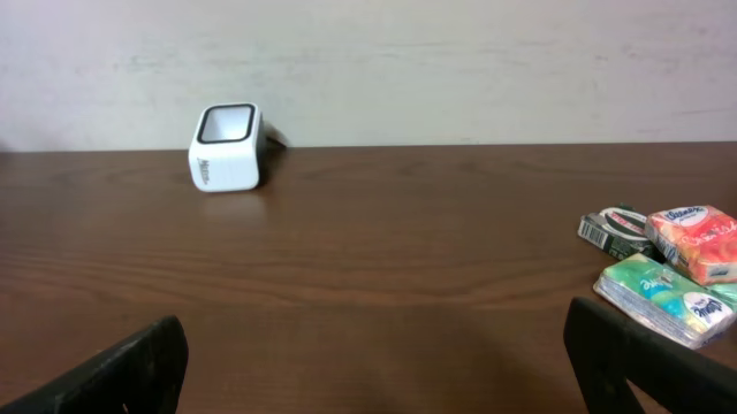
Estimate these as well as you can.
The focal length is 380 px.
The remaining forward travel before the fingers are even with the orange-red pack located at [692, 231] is 0.20 metres.
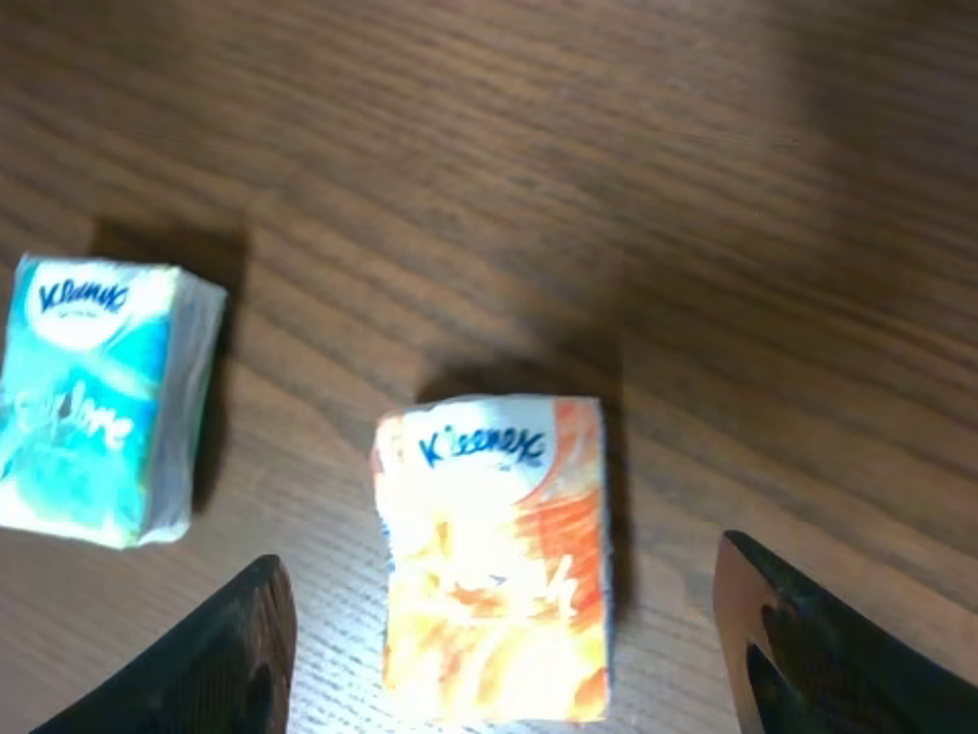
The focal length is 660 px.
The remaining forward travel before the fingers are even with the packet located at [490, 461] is 0.06 metres.
